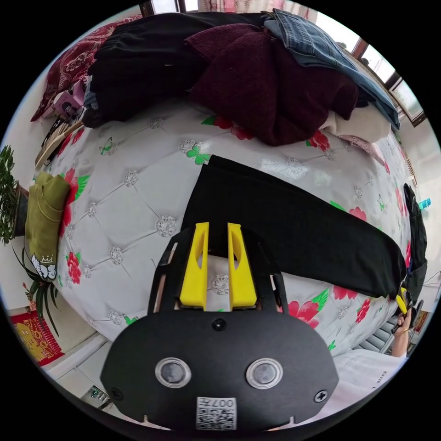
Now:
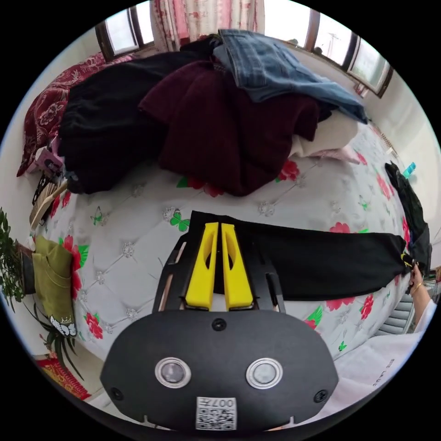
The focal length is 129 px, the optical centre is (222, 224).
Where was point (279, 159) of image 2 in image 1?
[315, 121]
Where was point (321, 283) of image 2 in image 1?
[334, 262]
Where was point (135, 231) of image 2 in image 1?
[144, 159]
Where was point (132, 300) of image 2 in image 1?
[121, 236]
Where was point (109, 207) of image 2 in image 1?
[122, 137]
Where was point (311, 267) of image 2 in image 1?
[328, 240]
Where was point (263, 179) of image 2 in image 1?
[295, 135]
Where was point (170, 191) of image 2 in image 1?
[193, 126]
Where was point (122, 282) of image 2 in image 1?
[114, 214]
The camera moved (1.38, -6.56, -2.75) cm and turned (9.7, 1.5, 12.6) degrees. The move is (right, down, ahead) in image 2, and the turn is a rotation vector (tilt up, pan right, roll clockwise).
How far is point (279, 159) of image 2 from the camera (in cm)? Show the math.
Same point in image 1: (315, 121)
Lens distortion: too large to triangulate
Estimated depth: about 21.9 cm
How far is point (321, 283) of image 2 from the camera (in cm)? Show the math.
Same point in image 1: (334, 262)
Lens distortion: too large to triangulate
Estimated depth: about 19.8 cm
